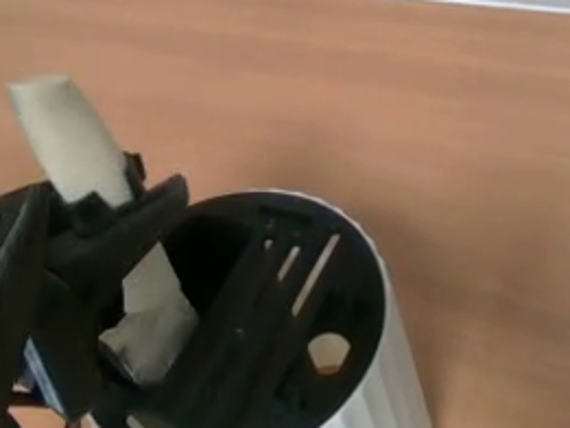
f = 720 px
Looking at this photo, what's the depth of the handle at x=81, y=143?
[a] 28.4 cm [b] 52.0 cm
[a] 28.4 cm
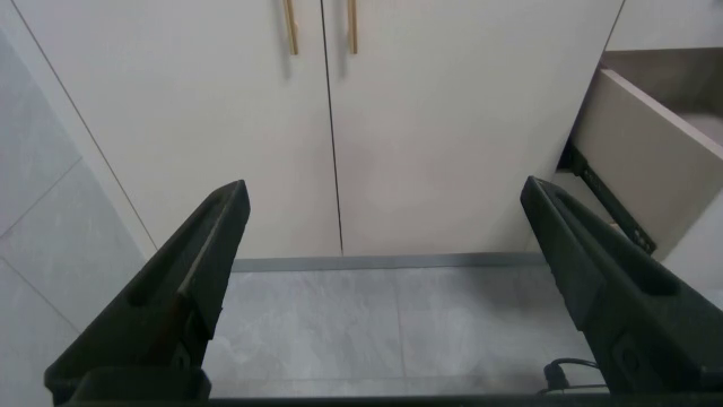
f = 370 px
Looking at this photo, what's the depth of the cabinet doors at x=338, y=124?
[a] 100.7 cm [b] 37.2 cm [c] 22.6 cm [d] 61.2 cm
[d] 61.2 cm
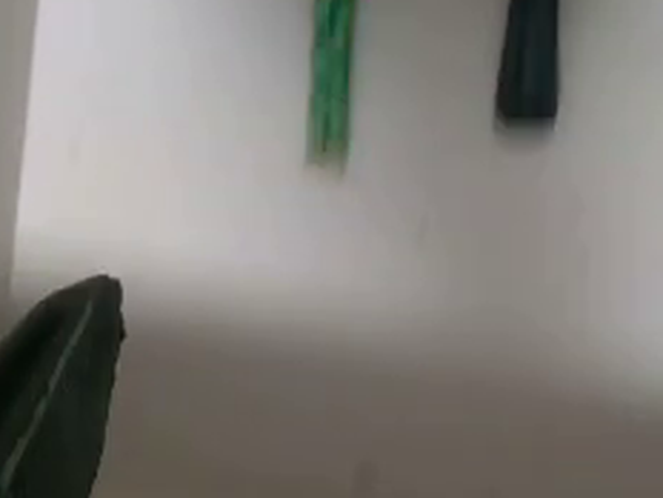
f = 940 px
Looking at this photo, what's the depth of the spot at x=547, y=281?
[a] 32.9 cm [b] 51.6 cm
[a] 32.9 cm
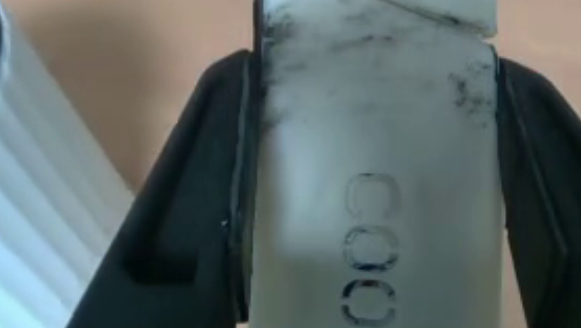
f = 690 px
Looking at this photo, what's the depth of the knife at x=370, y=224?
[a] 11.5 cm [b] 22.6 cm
[a] 11.5 cm
